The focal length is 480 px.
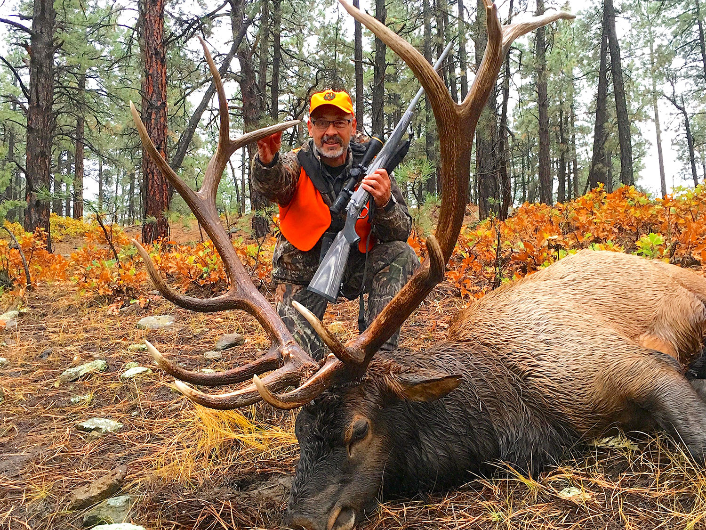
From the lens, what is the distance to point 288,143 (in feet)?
29.9

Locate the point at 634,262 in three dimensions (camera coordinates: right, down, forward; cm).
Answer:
(205, -2, 346)

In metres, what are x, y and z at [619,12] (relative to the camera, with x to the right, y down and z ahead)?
(8.20, -7.75, 14.62)

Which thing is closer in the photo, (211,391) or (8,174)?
(211,391)

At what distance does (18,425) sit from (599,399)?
3831 millimetres

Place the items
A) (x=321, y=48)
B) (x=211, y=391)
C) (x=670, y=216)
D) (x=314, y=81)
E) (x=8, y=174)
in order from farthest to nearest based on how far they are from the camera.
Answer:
(x=8, y=174) > (x=321, y=48) > (x=314, y=81) > (x=670, y=216) > (x=211, y=391)

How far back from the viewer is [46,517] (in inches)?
90.9

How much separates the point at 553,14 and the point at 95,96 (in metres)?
17.1

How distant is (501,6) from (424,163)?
929 centimetres

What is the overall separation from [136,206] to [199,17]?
1864 inches

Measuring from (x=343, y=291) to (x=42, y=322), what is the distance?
4218 millimetres

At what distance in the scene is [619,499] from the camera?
2059 millimetres

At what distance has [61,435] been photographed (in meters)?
3.19

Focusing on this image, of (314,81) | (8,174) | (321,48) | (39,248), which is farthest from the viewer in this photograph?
(8,174)

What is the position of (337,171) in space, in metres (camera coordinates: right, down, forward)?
(-0.12, -0.74, 3.76)

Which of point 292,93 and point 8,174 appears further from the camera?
point 8,174

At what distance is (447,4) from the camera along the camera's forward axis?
15477 millimetres

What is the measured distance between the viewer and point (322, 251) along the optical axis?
3398 mm

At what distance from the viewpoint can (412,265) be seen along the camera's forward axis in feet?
11.4

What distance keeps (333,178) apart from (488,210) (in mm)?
10476

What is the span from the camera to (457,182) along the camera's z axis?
7.14ft

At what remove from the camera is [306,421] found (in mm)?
2197

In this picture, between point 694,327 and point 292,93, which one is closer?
point 694,327
